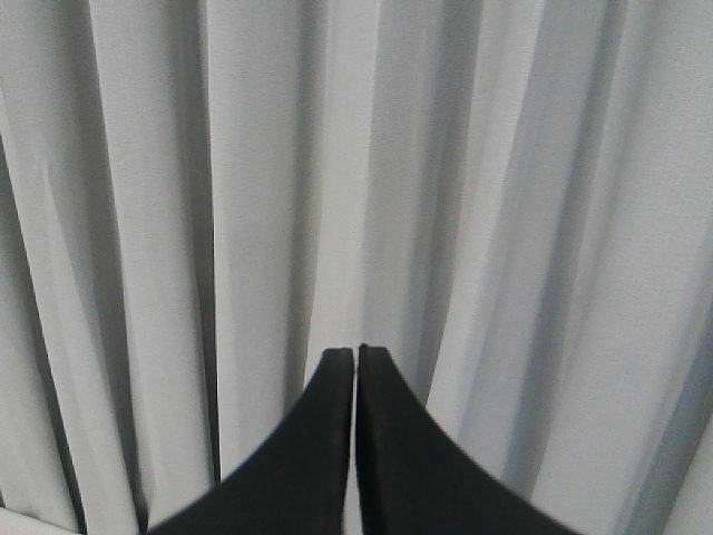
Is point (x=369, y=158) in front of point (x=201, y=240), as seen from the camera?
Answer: yes
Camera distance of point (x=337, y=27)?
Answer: Around 43.3 centimeters.
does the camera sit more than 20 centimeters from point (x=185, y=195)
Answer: yes
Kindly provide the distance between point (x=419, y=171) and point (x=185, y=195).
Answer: I'd say 22.6 centimeters.
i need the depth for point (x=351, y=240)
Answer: 47.5 centimeters.
